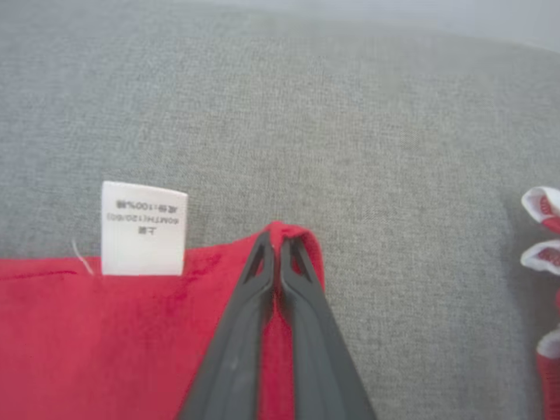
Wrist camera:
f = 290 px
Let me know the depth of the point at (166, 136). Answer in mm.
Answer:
131 millimeters or so.
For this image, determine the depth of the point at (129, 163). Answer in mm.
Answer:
Approximately 125 millimeters.
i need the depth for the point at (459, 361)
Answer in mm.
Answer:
About 98 millimeters from the camera.
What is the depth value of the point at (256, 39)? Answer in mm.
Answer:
I'd say 162 millimeters.
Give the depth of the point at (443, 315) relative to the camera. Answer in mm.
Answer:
Around 104 millimeters.
